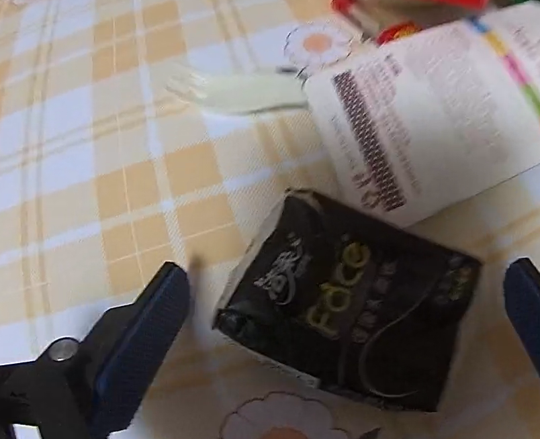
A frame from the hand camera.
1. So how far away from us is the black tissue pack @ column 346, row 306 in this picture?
Estimated at 4.2 inches.
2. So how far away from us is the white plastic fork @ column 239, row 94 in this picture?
Estimated at 6.6 inches.
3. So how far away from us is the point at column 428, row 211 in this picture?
Estimated at 5.0 inches.
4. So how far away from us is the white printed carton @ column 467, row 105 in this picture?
Estimated at 4.9 inches.
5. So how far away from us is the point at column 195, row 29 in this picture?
Estimated at 7.4 inches.
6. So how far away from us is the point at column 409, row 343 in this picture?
Estimated at 4.1 inches.
